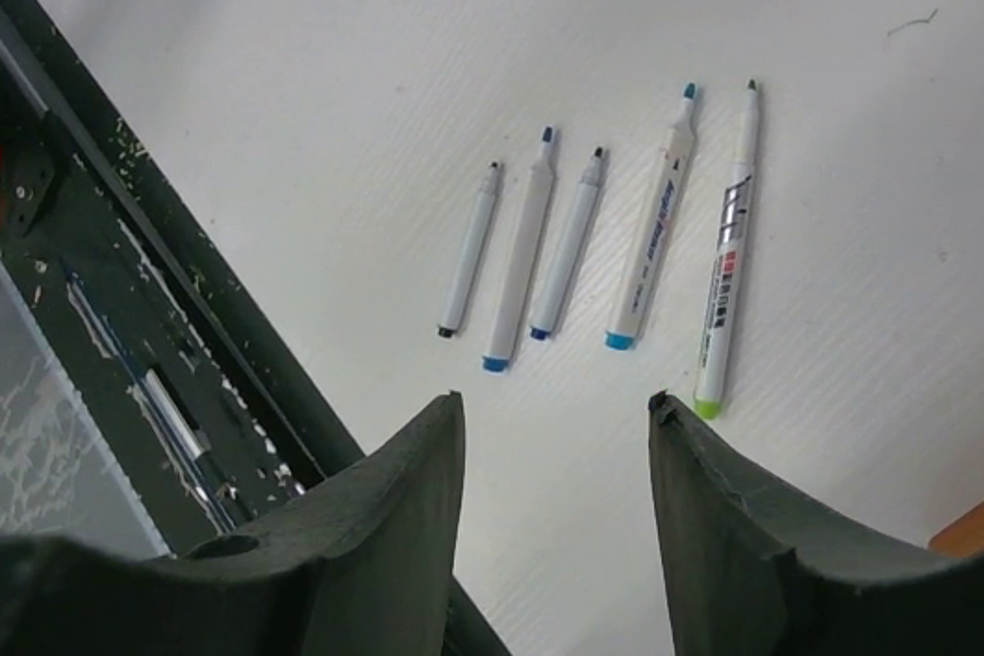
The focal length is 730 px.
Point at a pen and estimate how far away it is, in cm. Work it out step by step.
Pixel: (547, 315)
Edge pixels: (537, 339), (603, 150)
Size in the image = √((603 − 537)² + (339 − 150)²) = 200 px
Actual size ≈ 8.6 cm
Distance = focal length × actual size / size in the image = 730 × 8.6 / 200 = 31.4 cm
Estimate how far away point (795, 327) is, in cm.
27.5
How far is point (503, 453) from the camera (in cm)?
33.7
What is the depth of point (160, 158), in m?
0.45
